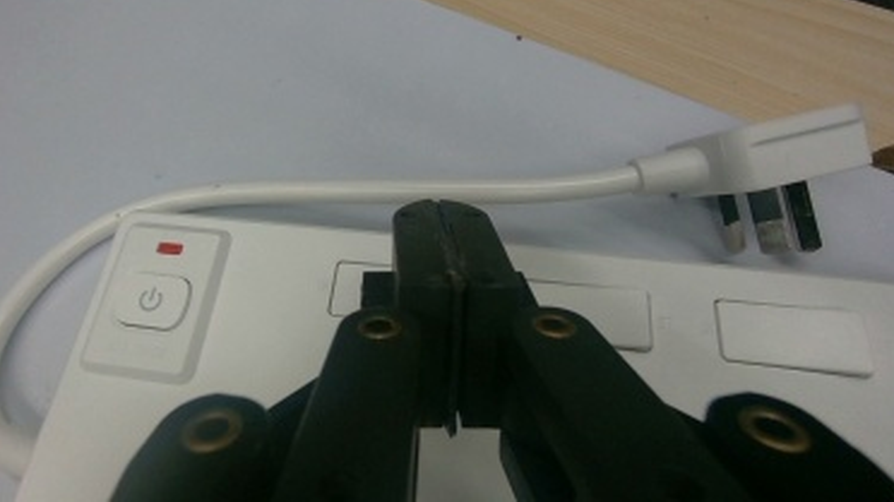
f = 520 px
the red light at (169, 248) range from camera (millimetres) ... 134
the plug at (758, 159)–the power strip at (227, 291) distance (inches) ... 5
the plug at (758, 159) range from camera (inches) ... 5
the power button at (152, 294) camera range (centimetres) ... 13
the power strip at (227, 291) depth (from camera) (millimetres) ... 129
